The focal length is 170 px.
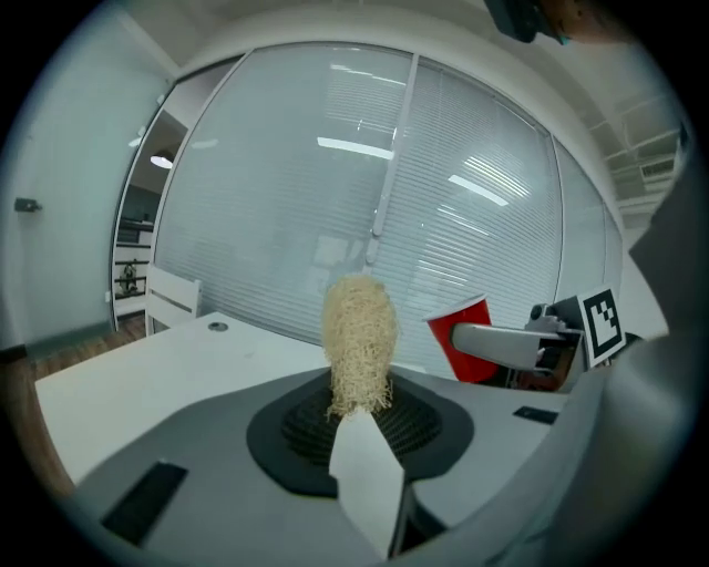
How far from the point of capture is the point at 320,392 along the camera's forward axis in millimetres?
78

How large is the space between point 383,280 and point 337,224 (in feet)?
0.835

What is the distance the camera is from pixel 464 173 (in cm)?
54.1

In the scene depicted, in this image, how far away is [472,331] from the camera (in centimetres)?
10.7

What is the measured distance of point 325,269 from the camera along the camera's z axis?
0.574 meters

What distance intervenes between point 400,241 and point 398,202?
0.471 ft

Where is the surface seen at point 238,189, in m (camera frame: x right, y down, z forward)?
(-0.452, -0.357, 0.539)

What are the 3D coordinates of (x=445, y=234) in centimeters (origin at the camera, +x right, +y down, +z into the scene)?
(34.6, -16.9, 56.2)

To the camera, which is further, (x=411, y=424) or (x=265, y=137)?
(x=265, y=137)

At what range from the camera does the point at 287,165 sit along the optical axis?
1.758 ft

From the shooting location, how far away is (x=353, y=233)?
0.564 metres

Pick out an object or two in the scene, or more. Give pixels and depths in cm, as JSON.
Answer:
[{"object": "cup", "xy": [471, 366], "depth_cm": 11.8}, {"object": "scrubber", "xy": [360, 344], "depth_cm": 9.3}]

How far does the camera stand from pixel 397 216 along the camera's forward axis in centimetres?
55.2

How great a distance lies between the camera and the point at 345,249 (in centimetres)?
56.9

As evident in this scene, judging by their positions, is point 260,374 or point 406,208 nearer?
point 260,374

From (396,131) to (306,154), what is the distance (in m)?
0.365

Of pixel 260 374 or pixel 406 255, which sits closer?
pixel 260 374

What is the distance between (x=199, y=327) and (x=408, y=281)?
2.288 ft
